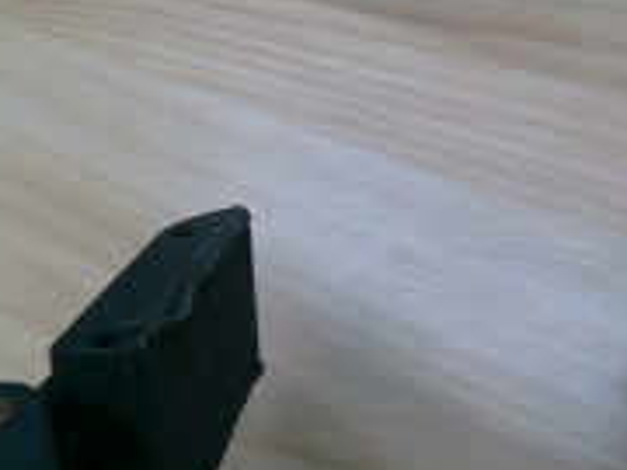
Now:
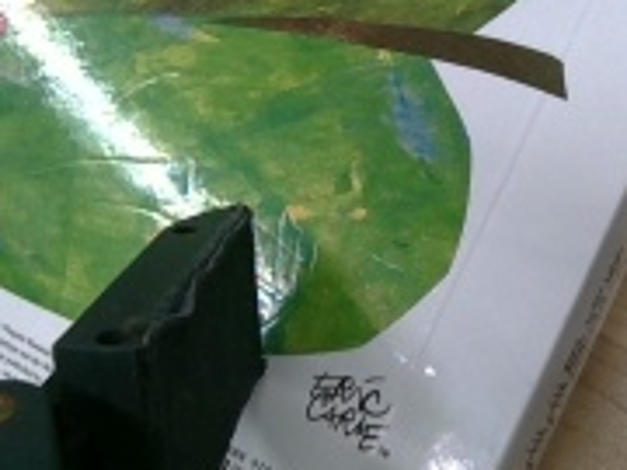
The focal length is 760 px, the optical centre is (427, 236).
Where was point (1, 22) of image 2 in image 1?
out of view
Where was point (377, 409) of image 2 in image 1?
moved
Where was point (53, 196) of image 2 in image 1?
out of view
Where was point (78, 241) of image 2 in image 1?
out of view
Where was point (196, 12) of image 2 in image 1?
out of view
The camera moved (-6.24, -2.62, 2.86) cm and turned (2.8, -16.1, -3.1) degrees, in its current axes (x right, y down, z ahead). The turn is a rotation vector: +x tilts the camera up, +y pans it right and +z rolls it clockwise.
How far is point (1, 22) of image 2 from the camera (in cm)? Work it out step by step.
Match in image 1: out of view, so can't triangulate
Estimated depth ≈ 11.5 cm
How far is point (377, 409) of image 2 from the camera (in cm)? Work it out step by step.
Match in image 1: it moved, so can't triangulate
Estimated depth ≈ 9.0 cm
